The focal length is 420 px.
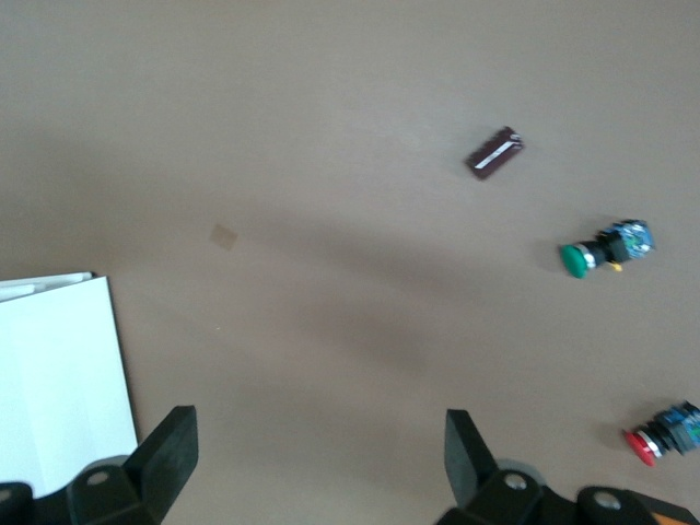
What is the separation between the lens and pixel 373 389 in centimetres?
51.7

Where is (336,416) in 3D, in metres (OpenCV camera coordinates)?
(-0.021, 0.191, 0.530)

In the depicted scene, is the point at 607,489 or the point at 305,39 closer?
the point at 607,489

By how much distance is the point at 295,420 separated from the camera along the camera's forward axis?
0.539 m

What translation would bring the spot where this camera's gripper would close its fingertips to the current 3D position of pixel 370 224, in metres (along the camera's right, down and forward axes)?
(0.031, -0.104, 0.316)

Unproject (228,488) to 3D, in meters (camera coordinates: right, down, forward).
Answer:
(-0.170, 0.306, 0.573)

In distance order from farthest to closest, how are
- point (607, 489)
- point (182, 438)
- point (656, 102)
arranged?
point (656, 102)
point (182, 438)
point (607, 489)

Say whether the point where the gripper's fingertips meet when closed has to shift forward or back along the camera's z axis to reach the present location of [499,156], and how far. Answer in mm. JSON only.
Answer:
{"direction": "forward", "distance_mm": 261}

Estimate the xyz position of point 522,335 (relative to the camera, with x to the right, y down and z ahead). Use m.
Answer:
(0.193, 0.081, 0.480)

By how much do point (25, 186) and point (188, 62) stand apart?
0.882 feet

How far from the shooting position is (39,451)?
0.429m

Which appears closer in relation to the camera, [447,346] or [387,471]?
[447,346]

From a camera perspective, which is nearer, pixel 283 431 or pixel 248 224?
pixel 248 224

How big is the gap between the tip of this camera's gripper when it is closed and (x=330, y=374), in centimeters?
36.5

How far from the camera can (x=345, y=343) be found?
51.1 centimetres

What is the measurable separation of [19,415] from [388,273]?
39.9 cm

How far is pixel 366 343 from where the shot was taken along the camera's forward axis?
50.7cm

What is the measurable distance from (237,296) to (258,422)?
0.555 ft

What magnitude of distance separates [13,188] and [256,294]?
1.122ft

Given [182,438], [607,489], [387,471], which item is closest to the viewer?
[607,489]

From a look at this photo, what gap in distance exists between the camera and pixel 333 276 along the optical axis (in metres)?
0.497

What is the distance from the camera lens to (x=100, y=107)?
499 millimetres

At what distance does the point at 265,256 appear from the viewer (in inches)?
19.84

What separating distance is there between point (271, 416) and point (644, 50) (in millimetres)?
578

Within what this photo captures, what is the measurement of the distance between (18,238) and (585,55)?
0.703 meters

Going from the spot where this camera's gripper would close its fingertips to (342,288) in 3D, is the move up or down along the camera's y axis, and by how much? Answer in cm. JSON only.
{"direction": "up", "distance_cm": 3.2}

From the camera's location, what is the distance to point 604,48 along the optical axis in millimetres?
415
